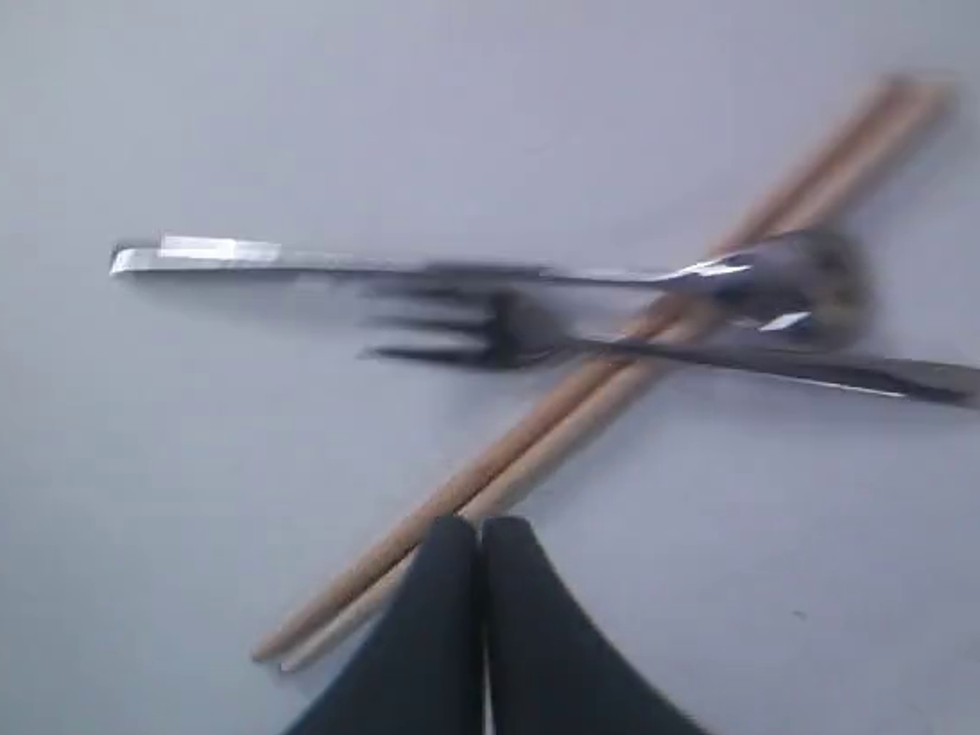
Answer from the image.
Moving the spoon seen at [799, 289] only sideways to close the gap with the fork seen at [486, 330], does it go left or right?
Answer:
left
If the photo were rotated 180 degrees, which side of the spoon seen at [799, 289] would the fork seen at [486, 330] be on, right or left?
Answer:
right
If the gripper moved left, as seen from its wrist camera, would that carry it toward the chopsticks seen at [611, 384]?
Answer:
no
